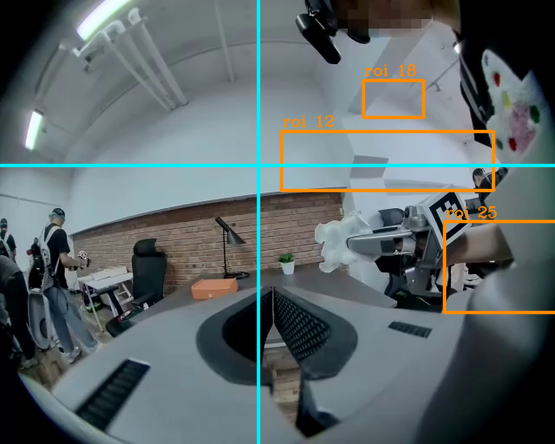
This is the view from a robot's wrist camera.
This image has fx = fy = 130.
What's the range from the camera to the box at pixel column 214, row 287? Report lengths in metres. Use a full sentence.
The distance between the lens and the box at pixel column 214, row 287 is 0.677 m.
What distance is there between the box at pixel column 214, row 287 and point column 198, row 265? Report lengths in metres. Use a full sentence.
The 3D distance between the box at pixel column 214, row 287 and point column 198, row 265 comes to 0.641 m.
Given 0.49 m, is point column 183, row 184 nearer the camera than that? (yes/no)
No.
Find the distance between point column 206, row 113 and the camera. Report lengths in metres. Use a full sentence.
From the viewpoint of this photo, point column 206, row 113 is 1.122 m away.
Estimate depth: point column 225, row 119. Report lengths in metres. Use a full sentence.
Point column 225, row 119 appears at a camera distance of 1.125 m.
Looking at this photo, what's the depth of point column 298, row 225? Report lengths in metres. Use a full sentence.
The photo places point column 298, row 225 at a depth of 1.233 m.
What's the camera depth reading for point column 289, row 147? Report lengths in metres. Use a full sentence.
The estimated depth of point column 289, row 147 from the camera is 1.137 m.
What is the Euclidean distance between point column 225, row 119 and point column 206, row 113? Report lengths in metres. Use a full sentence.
The Euclidean distance from point column 225, row 119 to point column 206, row 113 measures 0.295 m.
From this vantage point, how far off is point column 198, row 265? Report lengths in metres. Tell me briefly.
The camera depth at point column 198, row 265 is 1.152 m.
